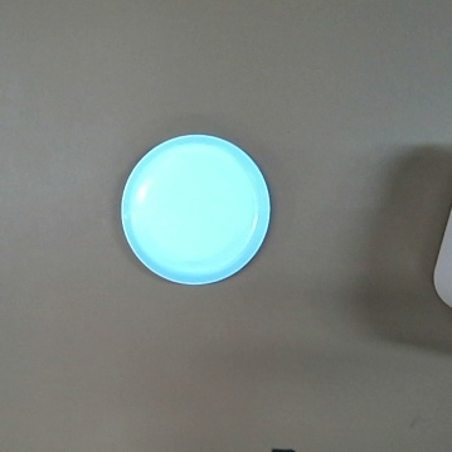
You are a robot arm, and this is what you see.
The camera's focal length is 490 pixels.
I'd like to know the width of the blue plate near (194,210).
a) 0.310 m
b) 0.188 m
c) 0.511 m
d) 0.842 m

b

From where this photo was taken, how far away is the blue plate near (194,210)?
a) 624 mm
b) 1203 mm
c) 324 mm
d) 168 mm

a

